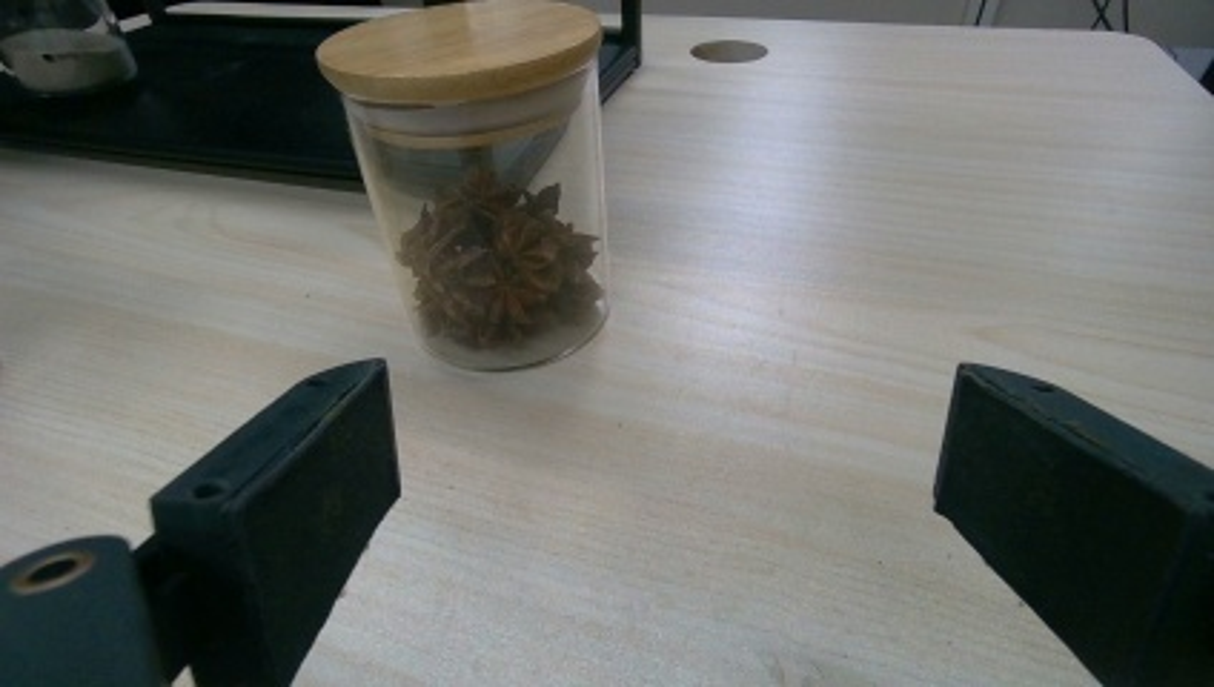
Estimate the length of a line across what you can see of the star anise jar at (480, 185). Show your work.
Real size ~ 6.1 cm
Opposite edges: (368, 189), (603, 182)
Size in the image = sqrt((603 - 368)**2 + (189 - 182)**2) = 235 px
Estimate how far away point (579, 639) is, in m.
0.124
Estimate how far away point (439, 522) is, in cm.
14.6
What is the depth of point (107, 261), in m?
0.242
